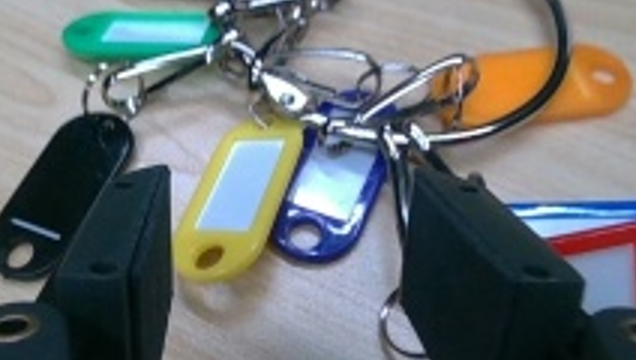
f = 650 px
From this vantage point, how far off is the spot at pixel x=415, y=100? Report lengths in cm. Leave out the unit.
Answer:
15.1
Tell me if the spot at pixel x=535, y=178 is farther away than the spot at pixel x=487, y=340. Yes or no?
Answer:
yes
Compare the spot at pixel x=421, y=136 with the spot at pixel x=472, y=16: which one is closer to the camera?
Answer:
spot at pixel x=421, y=136
Would the spot at pixel x=70, y=151 be more than 9 cm from the camera in this shot? Yes or no?
Answer:
yes
